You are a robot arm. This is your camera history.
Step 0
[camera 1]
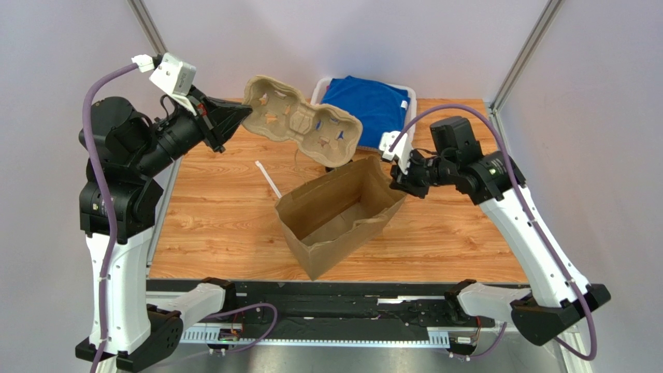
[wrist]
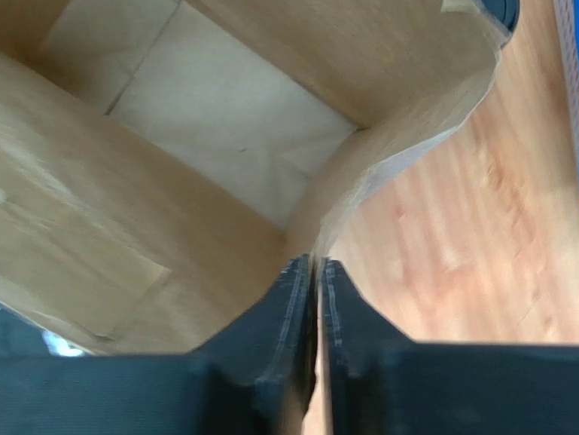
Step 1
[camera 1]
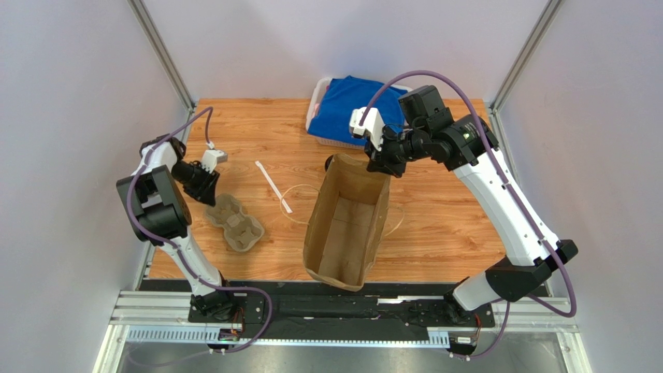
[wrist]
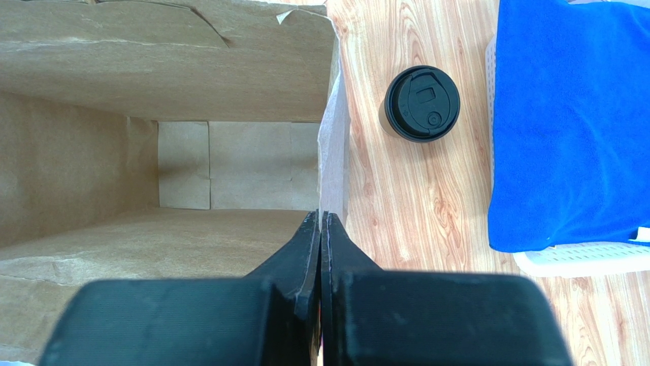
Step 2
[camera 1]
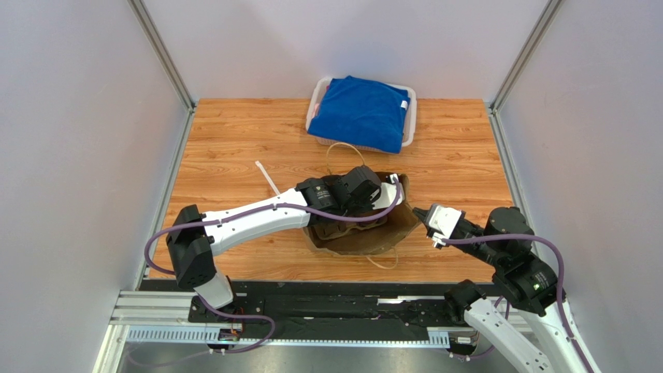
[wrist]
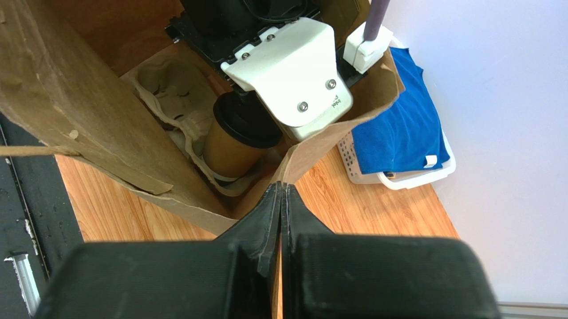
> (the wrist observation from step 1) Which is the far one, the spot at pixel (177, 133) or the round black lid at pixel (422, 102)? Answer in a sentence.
The spot at pixel (177, 133) is deeper.
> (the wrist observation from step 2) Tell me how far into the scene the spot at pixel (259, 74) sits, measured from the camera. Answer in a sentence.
The spot at pixel (259, 74) sits about 14.4 cm away.
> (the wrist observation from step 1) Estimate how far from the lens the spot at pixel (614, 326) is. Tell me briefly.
51.9 cm.
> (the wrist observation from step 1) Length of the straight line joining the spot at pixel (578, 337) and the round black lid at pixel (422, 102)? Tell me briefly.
Close to 46.9 cm.
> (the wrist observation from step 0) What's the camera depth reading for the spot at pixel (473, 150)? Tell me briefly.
Roughly 44.6 cm.
